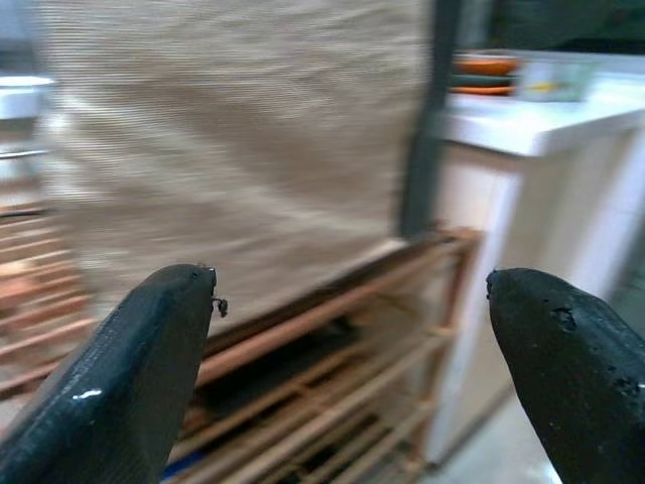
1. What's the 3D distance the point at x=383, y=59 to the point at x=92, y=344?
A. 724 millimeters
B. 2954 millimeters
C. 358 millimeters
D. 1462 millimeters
C
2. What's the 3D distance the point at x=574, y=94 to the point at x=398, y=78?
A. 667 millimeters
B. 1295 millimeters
A
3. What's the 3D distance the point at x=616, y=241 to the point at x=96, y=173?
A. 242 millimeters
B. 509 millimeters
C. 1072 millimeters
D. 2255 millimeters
C
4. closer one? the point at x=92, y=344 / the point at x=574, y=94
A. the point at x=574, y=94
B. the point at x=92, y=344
B
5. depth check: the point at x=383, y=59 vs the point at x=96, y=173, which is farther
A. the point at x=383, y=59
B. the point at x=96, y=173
A
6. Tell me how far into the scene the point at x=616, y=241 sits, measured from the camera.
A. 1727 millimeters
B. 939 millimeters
B
